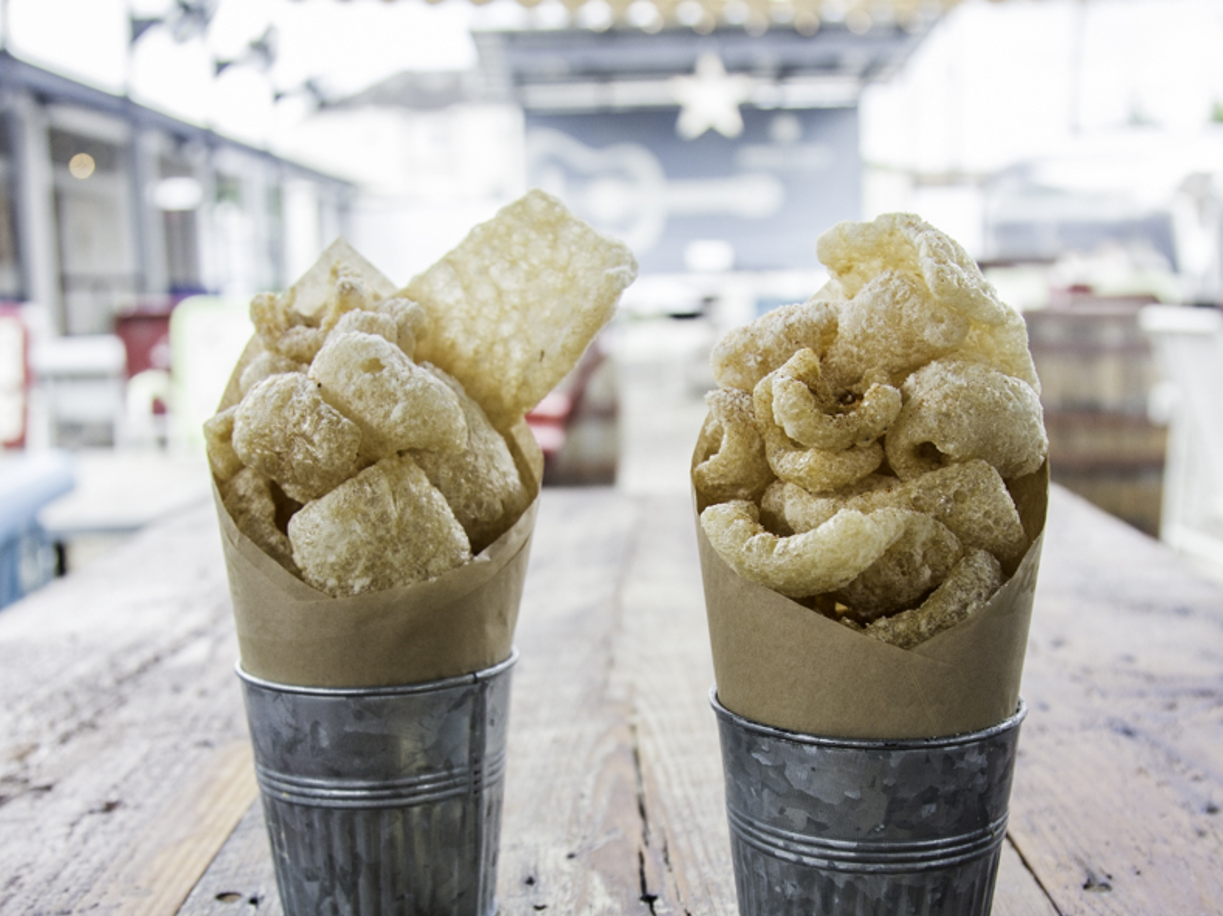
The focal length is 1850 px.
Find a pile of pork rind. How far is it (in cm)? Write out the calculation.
Location: (878, 437)
Endpoints: (847, 623), (910, 217)
Apparent size = √((910 − 847)² + (623 − 217)²) = 411 px
Actual size ≈ 11.5 cm
Distance from the camera = focal length × actual size ÷ apparent size = 1850 × 11.5 ÷ 411 = 51.8 cm
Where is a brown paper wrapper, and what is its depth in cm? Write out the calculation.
Location: (862, 668)
Endpoints: (716, 668), (1026, 642)
Apparent size = √((1026 − 716)² + (668 − 642)²) = 311 px
Actual size ≈ 8.7 cm
Distance from the camera = focal length × actual size ÷ apparent size = 1850 × 8.7 ÷ 311 = 51.8 cm
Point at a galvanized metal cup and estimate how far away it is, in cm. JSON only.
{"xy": [864, 865], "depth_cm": 52.4}
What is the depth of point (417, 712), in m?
0.558
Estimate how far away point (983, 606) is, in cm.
51.1
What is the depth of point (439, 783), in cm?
56.7
